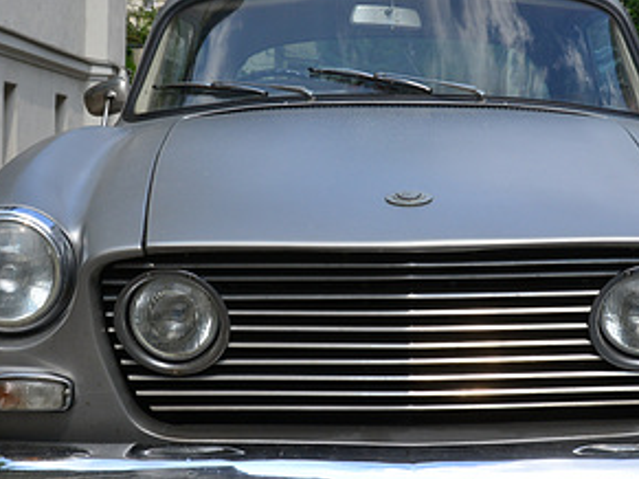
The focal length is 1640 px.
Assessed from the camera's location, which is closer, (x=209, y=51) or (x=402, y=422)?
(x=402, y=422)

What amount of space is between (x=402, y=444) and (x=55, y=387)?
740 millimetres

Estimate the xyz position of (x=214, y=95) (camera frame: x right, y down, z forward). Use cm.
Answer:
(-30, -41, 473)

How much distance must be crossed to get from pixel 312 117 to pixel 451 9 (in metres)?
0.89

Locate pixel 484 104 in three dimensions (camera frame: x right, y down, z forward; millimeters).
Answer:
(455, -373, 4524)

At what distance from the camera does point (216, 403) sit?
347 centimetres

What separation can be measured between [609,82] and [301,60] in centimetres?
92

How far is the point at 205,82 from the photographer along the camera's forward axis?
482 centimetres

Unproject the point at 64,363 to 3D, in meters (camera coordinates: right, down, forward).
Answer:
(-0.54, 0.26, 3.49)

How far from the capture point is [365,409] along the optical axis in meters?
3.43

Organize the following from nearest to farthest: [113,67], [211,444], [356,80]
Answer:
[211,444] < [356,80] < [113,67]

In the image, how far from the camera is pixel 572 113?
4.51 m

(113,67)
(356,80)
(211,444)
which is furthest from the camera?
(113,67)

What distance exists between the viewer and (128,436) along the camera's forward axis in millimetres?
3452

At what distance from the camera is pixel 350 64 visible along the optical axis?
4.79m

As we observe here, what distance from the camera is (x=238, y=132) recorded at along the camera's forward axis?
164 inches

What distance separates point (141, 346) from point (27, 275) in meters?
0.29

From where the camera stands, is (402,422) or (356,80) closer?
(402,422)

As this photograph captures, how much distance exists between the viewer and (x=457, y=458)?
3297 millimetres

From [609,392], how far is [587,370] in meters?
0.07

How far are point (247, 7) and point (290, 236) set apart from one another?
5.84 ft

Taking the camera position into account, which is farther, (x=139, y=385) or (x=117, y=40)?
(x=117, y=40)

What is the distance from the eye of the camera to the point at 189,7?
5.18m
